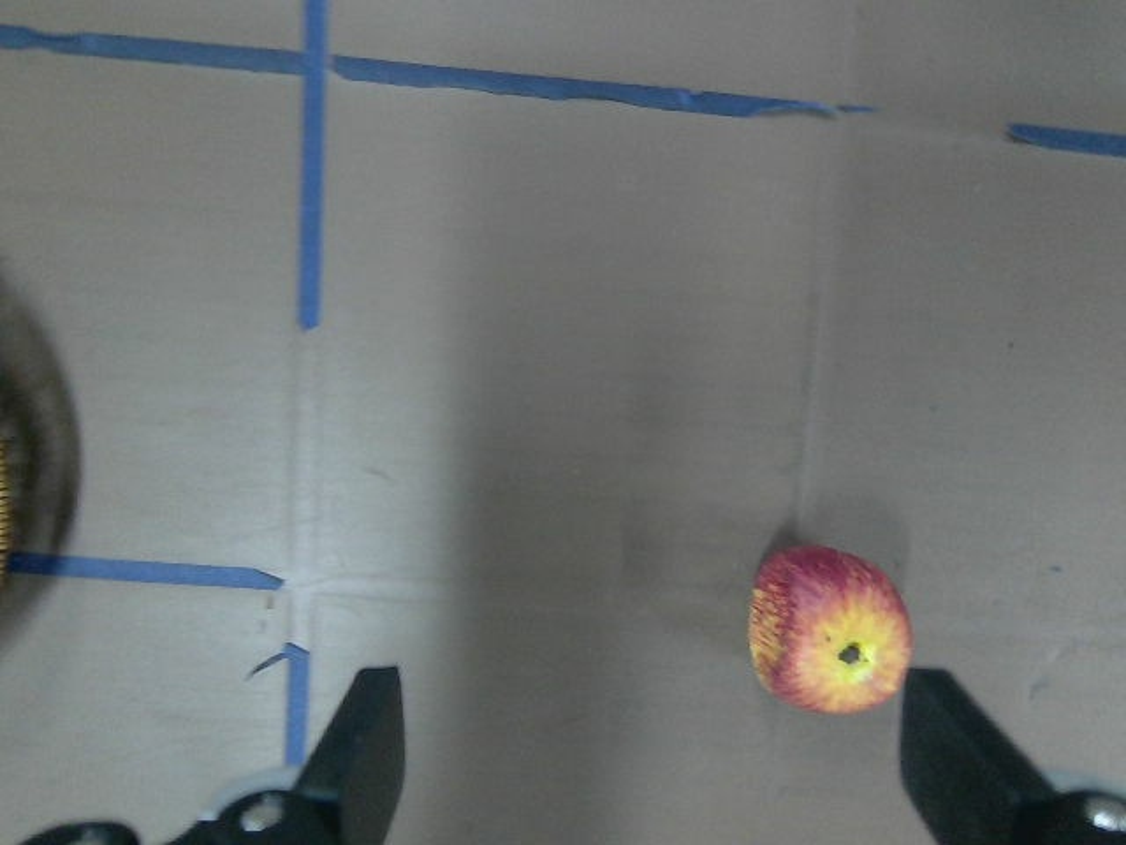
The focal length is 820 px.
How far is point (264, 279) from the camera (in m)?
0.37
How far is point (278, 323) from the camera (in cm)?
37.6
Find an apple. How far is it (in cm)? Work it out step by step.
Location: (831, 625)
Endpoints: (830, 548), (830, 712)
Size in pixels = 712 - 548 = 164 px
Real size: about 7.2 cm
Depth = focal length * real size / size in pixels = 820 * 7.2 / 164 = 36.0 cm
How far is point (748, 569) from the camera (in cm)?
40.1
